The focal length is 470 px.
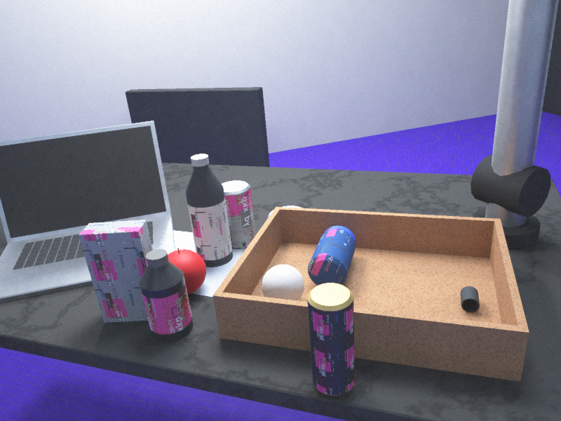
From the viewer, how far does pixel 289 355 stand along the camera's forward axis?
650 mm

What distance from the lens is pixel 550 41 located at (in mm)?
729

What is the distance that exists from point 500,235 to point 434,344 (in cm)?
26.0

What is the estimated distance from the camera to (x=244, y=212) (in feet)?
2.96

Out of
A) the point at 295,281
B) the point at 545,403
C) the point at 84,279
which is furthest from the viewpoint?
the point at 84,279

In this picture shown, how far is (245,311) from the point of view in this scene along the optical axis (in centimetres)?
65.9

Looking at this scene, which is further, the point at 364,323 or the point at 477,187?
the point at 477,187

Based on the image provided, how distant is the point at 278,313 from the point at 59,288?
1.429ft

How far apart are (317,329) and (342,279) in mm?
227

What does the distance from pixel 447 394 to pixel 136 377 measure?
1162 millimetres

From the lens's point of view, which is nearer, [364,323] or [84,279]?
[364,323]

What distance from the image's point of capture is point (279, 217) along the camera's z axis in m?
0.91

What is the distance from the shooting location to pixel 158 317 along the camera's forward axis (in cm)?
67.6

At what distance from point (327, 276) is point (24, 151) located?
690 mm

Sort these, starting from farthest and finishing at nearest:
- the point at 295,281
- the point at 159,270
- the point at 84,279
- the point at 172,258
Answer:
the point at 84,279
the point at 172,258
the point at 295,281
the point at 159,270

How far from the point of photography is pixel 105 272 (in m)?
0.71

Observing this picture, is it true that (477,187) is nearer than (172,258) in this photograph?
No

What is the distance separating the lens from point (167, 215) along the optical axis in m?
1.08

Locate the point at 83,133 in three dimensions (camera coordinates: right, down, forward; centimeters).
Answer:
(-42.1, -16.4, 100.9)

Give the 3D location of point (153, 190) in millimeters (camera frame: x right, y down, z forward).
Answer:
(-286, -45, 1062)

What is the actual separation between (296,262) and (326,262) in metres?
0.12

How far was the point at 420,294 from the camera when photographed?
748 mm

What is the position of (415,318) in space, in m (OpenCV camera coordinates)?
(0.166, 0.134, 0.584)
